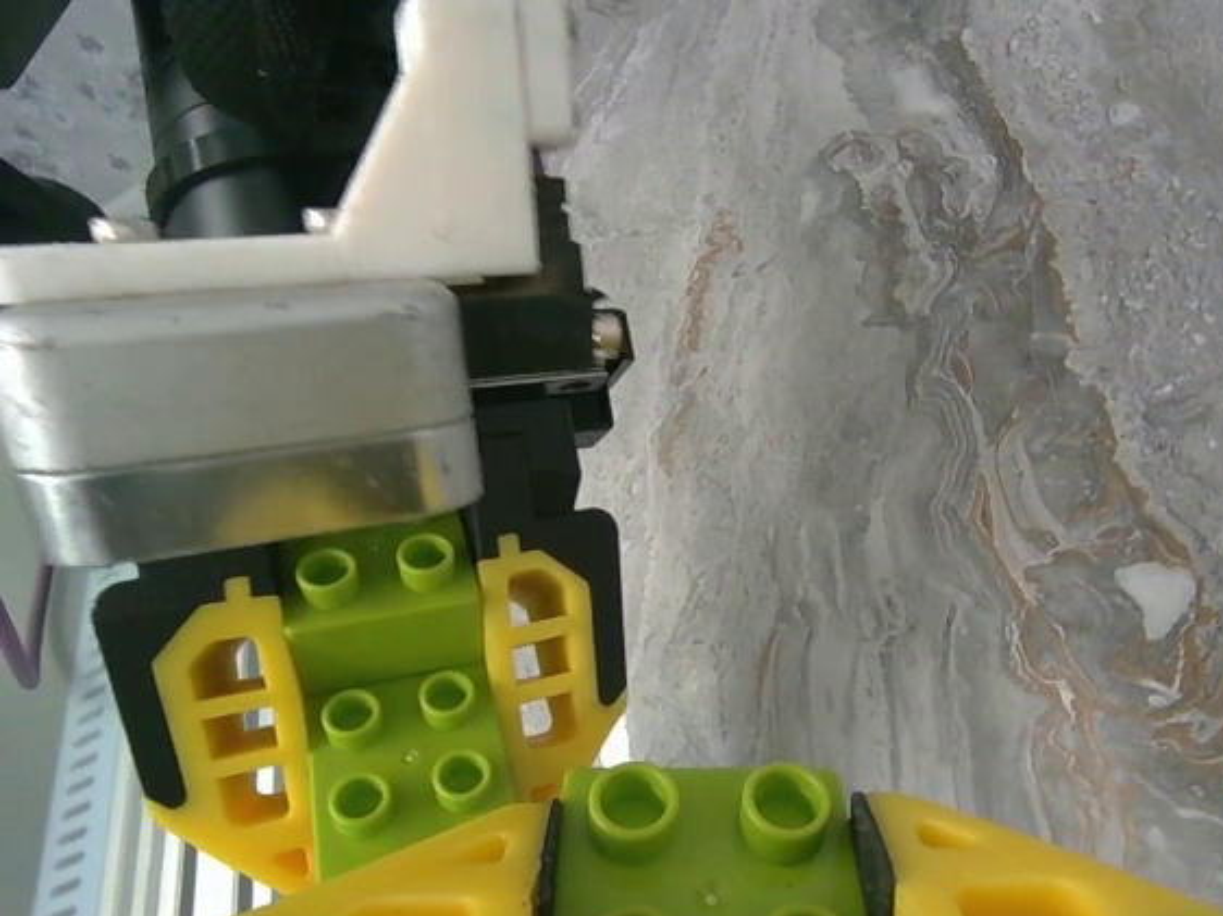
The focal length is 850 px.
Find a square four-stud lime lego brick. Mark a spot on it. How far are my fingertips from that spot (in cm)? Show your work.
Where the fingertips would meet: pixel (708, 844), depth: about 9.3 cm
Square four-stud lime lego brick: pixel (379, 599), depth: about 14.2 cm
Forward = object depth - fingertip depth = 14.2 - 9.3 = 4.9 cm
Right of the fingertips: about -5.5 cm
Down from the fingertips: about -2.3 cm
Distance = sqrt(forward^2 + right^2 + down^2) = sqrt(4.9^2 + (-5.5)^2 + (-2.3)^2) = 7.7 cm
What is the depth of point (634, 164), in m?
0.397
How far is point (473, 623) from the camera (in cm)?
14.9
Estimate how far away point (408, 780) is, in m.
0.141
